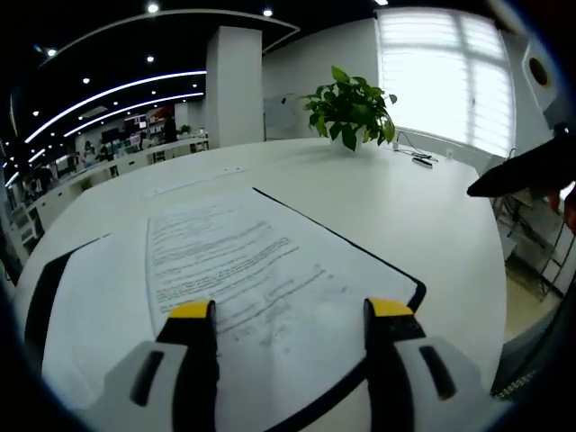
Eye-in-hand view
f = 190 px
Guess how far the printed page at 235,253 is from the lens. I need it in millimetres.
170 mm.
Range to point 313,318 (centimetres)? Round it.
It's roughly 11 cm from the lens.
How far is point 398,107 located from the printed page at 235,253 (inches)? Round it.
My estimate is 96 in.
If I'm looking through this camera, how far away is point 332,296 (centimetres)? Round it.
About 12 cm.
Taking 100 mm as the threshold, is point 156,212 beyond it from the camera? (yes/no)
Yes
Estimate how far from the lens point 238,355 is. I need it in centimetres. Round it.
8 cm from the camera.
